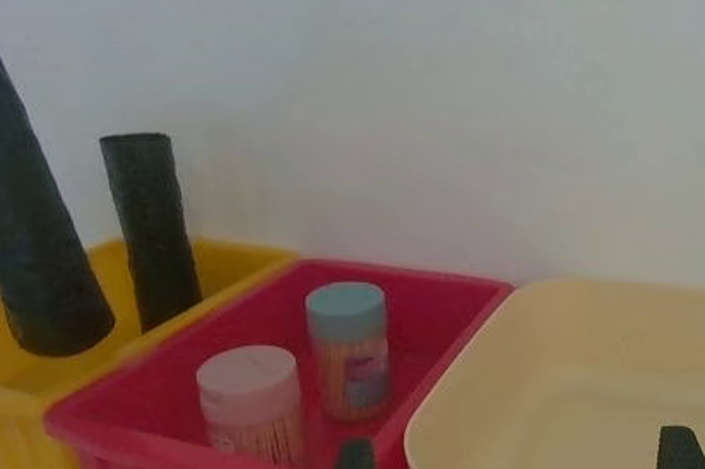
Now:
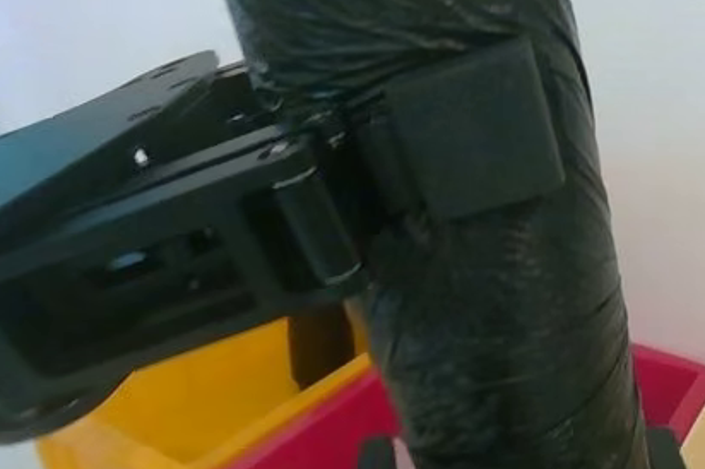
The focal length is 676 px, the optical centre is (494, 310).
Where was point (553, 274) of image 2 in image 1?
moved
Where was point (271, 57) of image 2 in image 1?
moved
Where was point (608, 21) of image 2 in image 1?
out of view
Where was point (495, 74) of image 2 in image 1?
moved
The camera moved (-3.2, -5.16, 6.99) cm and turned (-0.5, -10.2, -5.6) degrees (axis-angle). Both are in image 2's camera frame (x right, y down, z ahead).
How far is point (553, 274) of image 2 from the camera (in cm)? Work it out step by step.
Same point in image 1: it moved, so can't triangulate
Depth by eye ≈ 9.4 cm
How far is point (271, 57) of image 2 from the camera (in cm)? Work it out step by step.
Same point in image 1: it moved, so can't triangulate
Depth by eye ≈ 8.3 cm
